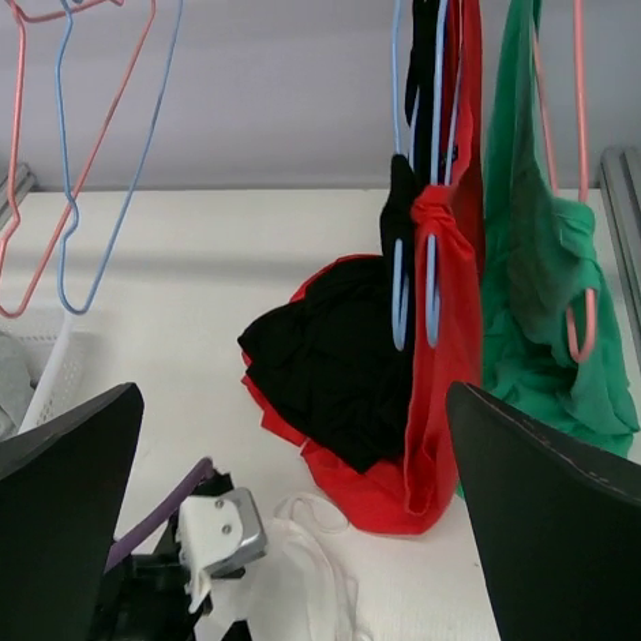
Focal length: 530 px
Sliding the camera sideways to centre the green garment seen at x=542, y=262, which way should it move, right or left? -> right
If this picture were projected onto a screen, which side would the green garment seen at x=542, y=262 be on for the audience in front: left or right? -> right
